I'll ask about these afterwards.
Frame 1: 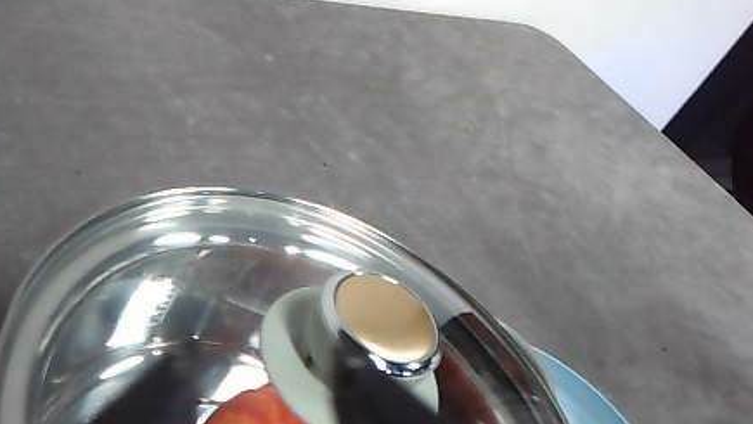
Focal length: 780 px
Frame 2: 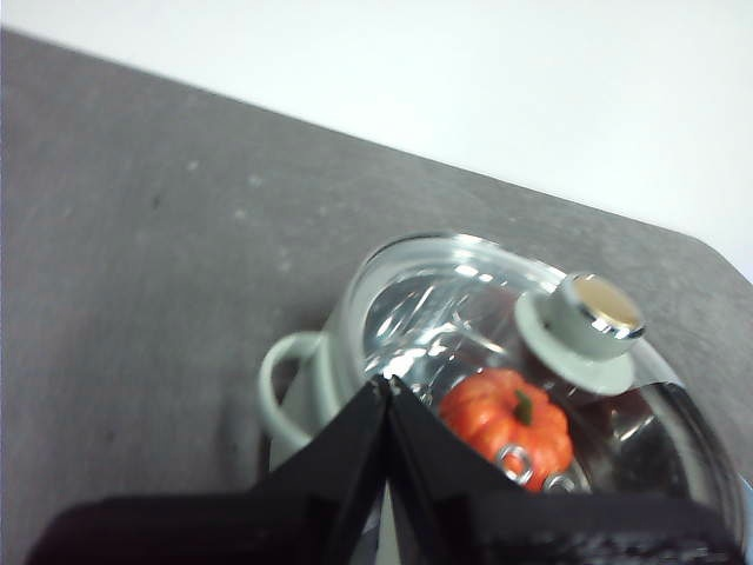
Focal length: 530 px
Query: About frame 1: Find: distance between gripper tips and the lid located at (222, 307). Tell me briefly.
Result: Close to 25.1 cm.
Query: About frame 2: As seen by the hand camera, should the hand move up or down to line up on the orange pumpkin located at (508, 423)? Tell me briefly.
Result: Nudge it down.
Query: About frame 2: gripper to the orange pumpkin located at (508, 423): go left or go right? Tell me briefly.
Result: Right, no doubt.
